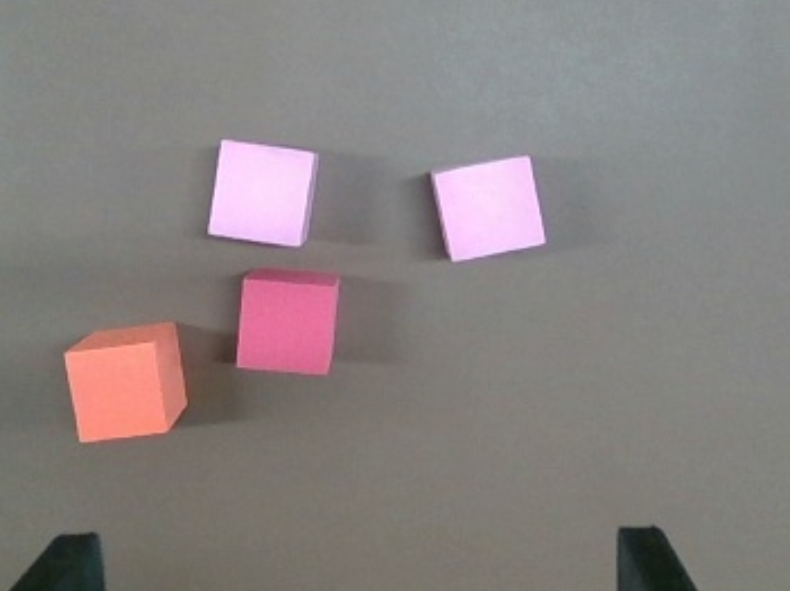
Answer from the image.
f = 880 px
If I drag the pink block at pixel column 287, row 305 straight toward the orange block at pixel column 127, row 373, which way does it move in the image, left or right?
left
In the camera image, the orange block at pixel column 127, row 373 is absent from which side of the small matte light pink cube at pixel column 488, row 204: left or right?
right
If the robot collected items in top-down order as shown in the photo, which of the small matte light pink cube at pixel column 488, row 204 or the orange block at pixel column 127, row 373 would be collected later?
the orange block
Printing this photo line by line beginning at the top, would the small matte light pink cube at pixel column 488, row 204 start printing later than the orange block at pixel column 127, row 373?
no
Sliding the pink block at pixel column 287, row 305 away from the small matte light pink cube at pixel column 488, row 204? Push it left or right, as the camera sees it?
left
